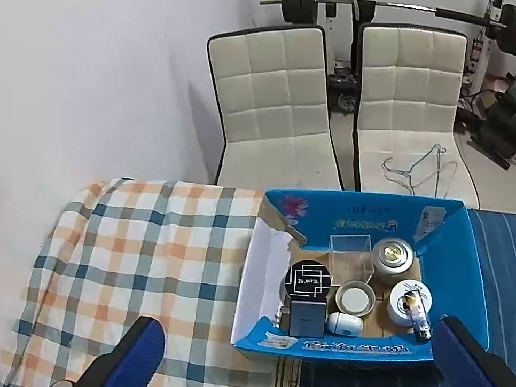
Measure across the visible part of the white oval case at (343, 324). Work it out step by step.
Physical span ≈ 5.1 cm
Opposite edges: (327, 320), (362, 330)
Apparent span = √((362 − 327)² + (330 − 320)²) = 36 px
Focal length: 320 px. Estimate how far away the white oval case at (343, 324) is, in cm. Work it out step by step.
Depth = focal length × physical span ÷ apparent span = 320 × 5.1 ÷ 36 = 45.3 cm
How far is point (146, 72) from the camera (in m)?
0.805
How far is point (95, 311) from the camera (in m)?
0.488
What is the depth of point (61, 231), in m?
0.534
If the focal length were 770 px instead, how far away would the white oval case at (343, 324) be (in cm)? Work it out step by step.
Depth = focal length × physical span ÷ apparent span = 770 × 5.1 ÷ 36 = 109.1 cm
